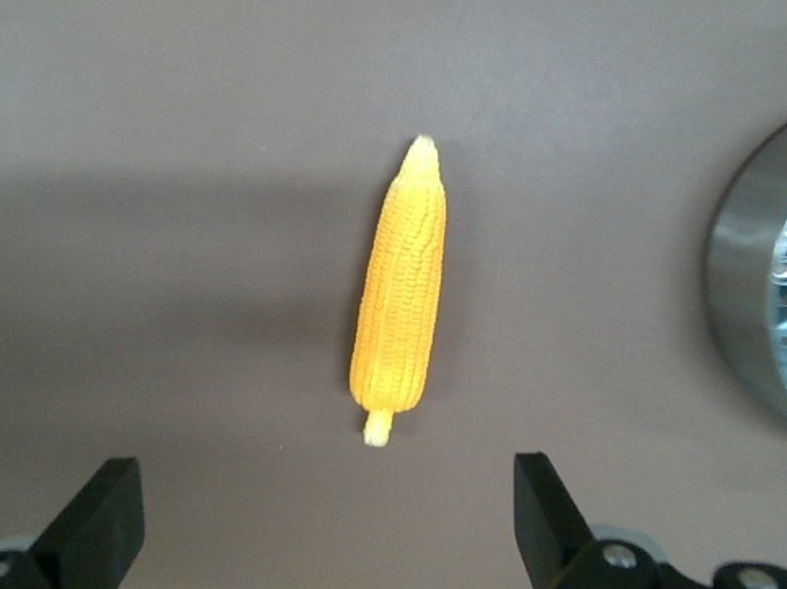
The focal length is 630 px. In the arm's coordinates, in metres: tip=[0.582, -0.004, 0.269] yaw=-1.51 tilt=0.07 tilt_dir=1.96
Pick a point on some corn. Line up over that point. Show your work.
Corn: pixel (402, 289)
Going straight down, the gripper lands at: (373, 280)
Gap right in the image ≈ 0.017 m
Gap up in the image ≈ -0.004 m
Image right, in the arm's axes = (cos(yaw), sin(yaw)) = (cos(-1.51), sin(-1.51)) = (0.061, -0.998)
Image up, in the arm's axes = (-sin(yaw), cos(yaw)) = (0.998, 0.061)
Move = gap right × image right + gap up × image up = 0.017 × (0.061, -0.998) + (-0.004) × (0.998, 0.061) = (-0.003, -0.017) m
New position = tip + move = (0.582, -0.004) + (-0.003, -0.017) = (0.579, -0.021) m
Length of the move = √((-0.003)² + (-0.017)²) = 0.017 m
Already lined up (within 0.02 m)? 0.017 < 0.02, so yes
